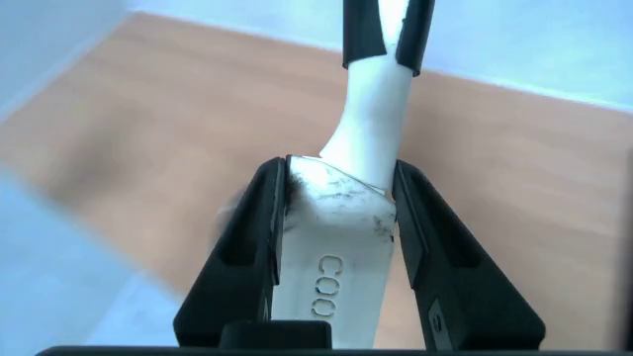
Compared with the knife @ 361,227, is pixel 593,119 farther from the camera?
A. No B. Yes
B. Yes
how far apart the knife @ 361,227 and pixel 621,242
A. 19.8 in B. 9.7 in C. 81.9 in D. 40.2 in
A. 19.8 in
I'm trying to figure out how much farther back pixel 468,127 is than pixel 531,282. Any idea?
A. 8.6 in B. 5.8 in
B. 5.8 in
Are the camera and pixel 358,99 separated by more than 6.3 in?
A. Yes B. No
B. No
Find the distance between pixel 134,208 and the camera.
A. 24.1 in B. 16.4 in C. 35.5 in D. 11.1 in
A. 24.1 in
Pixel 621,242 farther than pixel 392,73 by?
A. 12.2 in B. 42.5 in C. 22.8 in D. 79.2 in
A. 12.2 in
